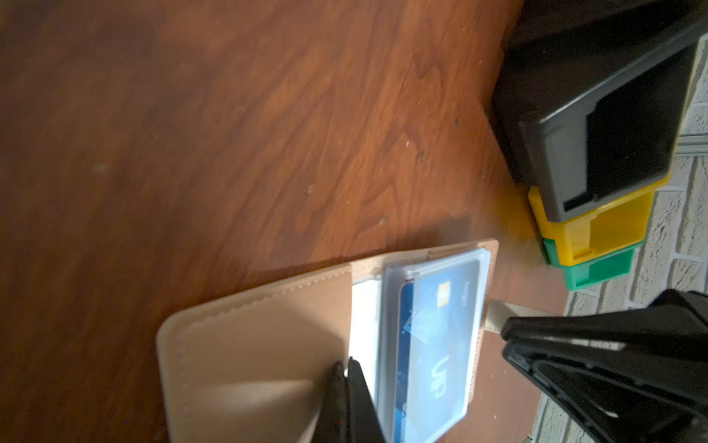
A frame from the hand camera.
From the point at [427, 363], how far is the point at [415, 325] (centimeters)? 2.5 cm.
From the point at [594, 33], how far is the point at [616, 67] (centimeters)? 2.8 cm.
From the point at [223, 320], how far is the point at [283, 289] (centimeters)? 1.7 cm.
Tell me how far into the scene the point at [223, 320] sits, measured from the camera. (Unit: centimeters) 6.4 cm.
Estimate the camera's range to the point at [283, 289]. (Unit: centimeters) 7.4 cm.
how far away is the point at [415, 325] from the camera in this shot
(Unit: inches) 4.6 in.
